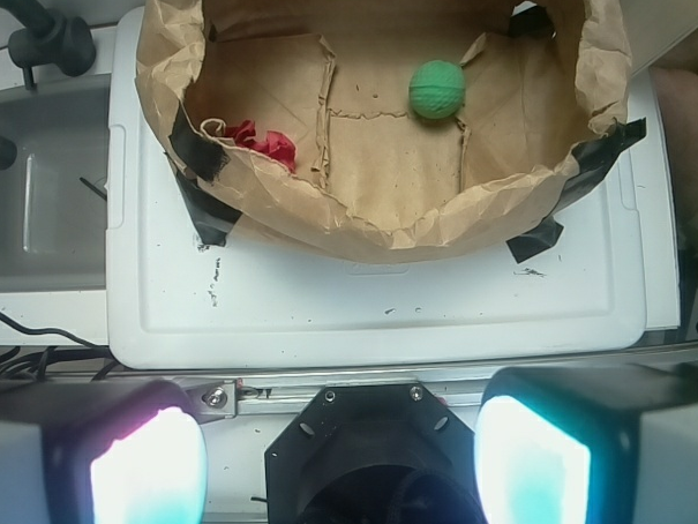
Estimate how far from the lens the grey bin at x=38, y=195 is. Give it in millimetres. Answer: 282
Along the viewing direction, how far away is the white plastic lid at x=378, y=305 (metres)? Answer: 0.282
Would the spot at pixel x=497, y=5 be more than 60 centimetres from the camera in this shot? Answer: nope
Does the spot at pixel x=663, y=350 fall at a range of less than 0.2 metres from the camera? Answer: nope
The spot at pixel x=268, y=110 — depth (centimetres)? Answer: 28.8
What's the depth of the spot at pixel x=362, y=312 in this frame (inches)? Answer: 11.1
